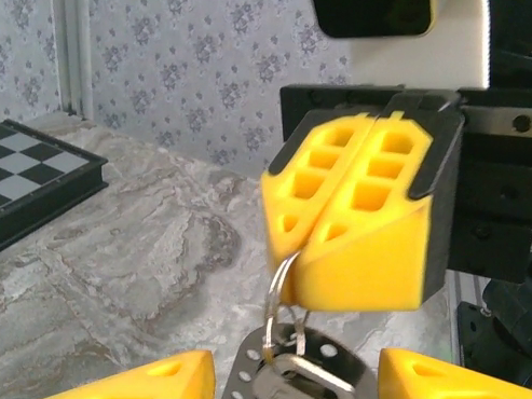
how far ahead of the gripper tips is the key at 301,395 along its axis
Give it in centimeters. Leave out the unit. 0.8
